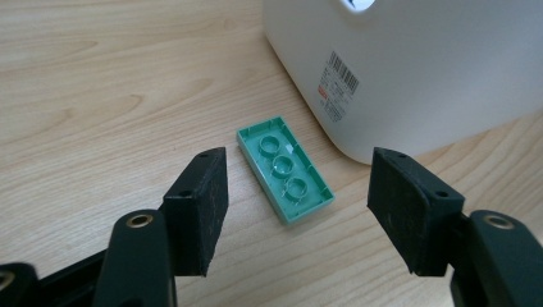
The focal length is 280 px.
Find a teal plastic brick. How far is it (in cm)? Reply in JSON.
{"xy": [299, 192], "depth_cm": 16.1}
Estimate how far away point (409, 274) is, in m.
0.15
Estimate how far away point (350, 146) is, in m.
0.17
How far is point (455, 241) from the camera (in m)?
0.07
